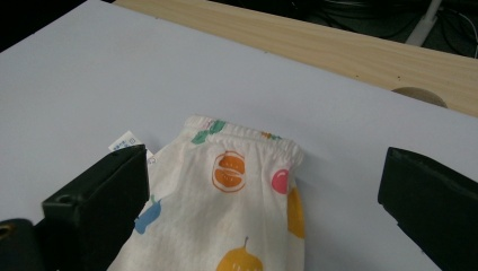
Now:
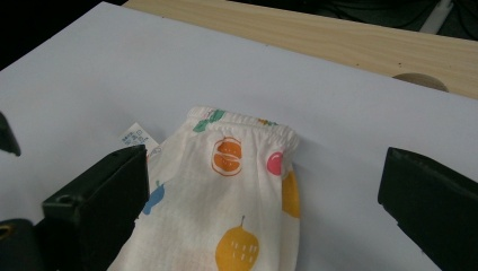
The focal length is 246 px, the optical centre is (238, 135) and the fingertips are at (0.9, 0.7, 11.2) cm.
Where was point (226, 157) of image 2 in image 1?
[227, 172]
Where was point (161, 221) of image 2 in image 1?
[157, 241]
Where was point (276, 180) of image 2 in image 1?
[282, 199]
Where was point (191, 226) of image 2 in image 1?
[189, 246]
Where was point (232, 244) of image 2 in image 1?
[234, 267]
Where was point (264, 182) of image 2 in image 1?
[269, 201]
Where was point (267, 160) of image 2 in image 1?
[272, 177]
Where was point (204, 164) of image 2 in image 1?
[204, 179]
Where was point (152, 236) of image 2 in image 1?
[147, 258]
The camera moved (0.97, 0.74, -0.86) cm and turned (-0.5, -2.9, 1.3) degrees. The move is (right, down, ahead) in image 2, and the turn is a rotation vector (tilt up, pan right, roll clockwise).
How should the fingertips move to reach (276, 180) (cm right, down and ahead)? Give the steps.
Match in image 1: (282, 199)
Lens distortion: small
With the camera's turn undone = (282, 199) rotated by (0.5, 2.9, -1.3) degrees = (296, 196)
Parallax in x = 296 − 276 = 20 px
Pixels from centre = 296 − 238 = 58 px
Depth = (focal length × move right − pixels from centre × move ahead) / parallax = (246 × 0.97 − 58 × (-0.86)) / 20 = (238.62 − (-49.88)) / 20 = 288.5 / 20 = 14.4 cm
Right of the camera = (x − centre x) × depth / focal length = (276 − 238) × 14.4 / 246 = 2.2 cm
Down from the camera = (y − centre y) × depth / focal length = (180 − 135) × 14.4 / 246 = 2.6 cm
From the fingertips = (right, down, depth) − fingertips = (2.2, 2.6, 14.4) − (0.9, 0.7, 11.2) = (1.3, 1.9, 3.2) cm
Between the fingers? no
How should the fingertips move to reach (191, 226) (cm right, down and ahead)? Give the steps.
Match in image 1: (189, 246)
Lens distortion: small
With the camera's turn undone = (189, 246) rotated by (0.5, 2.9, -1.3) degrees = (204, 243)
Parallax in y = 243 − 226 = 17 px
Pixels from centre = 243 − 135 = 108 px
Depth = (focal length × move down − pixels from centre × move ahead) / parallax = (246 × 0.74 − 108 × (-0.86)) / 17 = (182.04 − (-92.88)) / 17 = 274.92 / 17 = 16.2 cm
Right of the camera = (x − centre x) × depth / focal length = (191 − 238) × 16.2 / 246 = -3.1 cm
Down from the camera = (y − centre y) × depth / focal length = (226 − 135) × 16.2 / 246 = 6.0 cm
From the fingertips = (right, down, depth) − fingertips = (-3.1, 6.0, 16.2) − (0.9, 0.7, 11.2) = (-4.0, 5.3, 5.0) cm
Between the fingers? no
